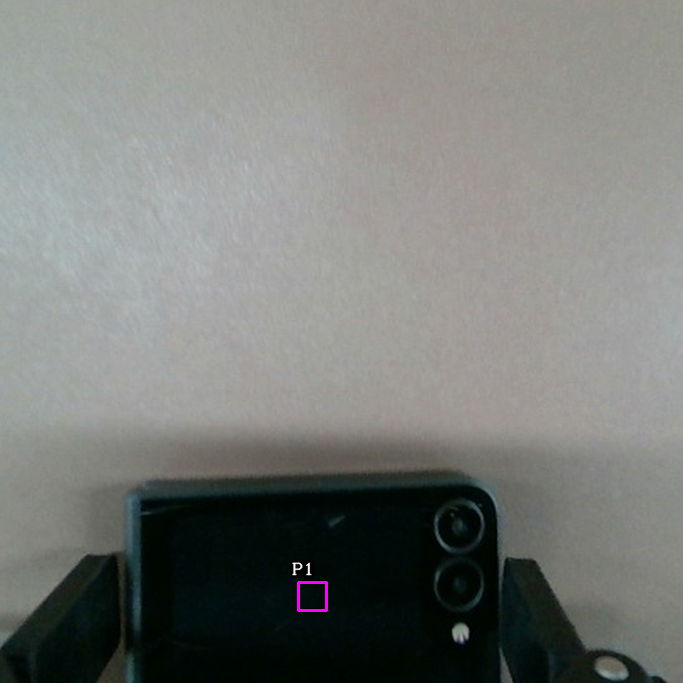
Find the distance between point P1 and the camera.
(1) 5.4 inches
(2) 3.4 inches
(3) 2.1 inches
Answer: (1)
